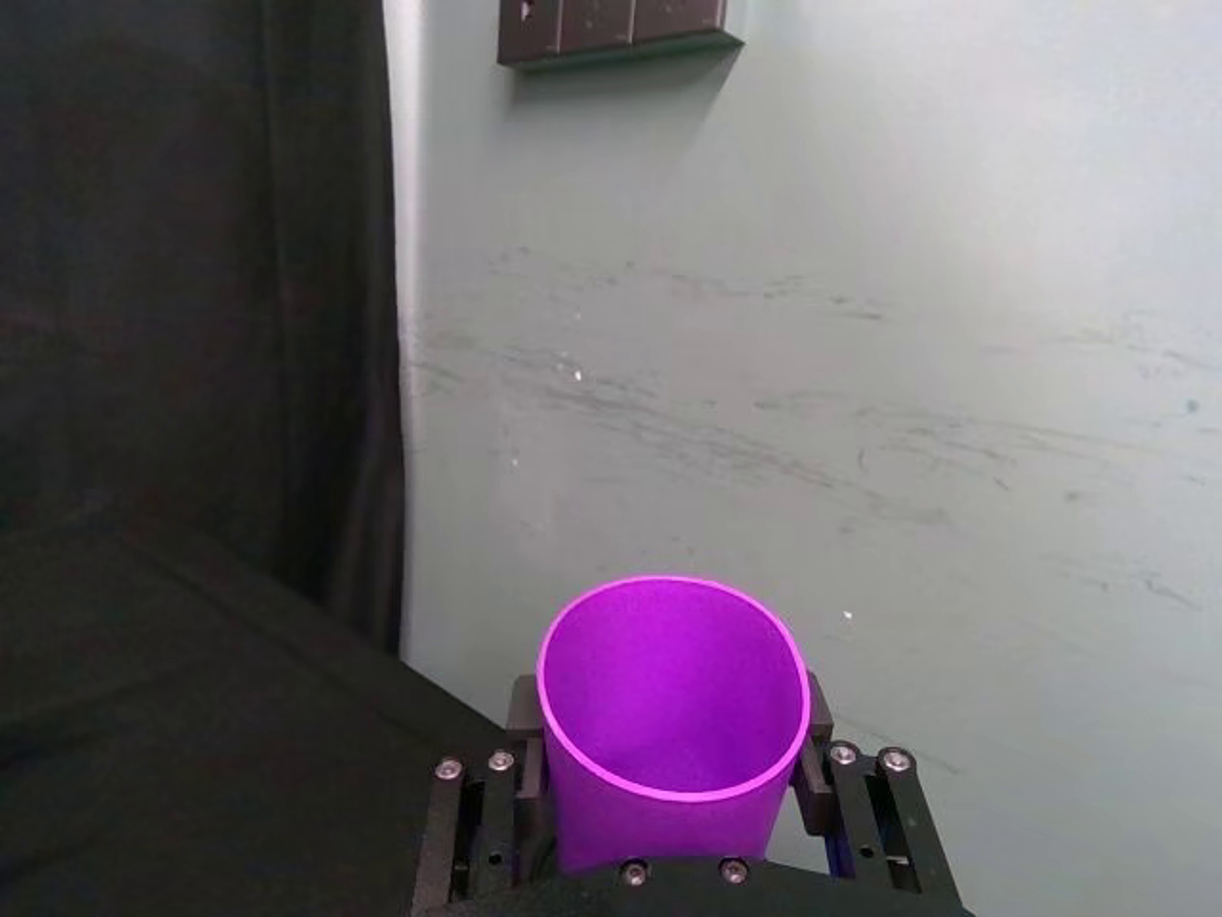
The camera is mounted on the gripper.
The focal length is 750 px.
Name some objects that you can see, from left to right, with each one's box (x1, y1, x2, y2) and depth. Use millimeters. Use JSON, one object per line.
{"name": "black cloth", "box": [0, 522, 502, 917], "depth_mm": 443}
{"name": "black cloth", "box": [0, 0, 405, 651], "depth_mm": 764}

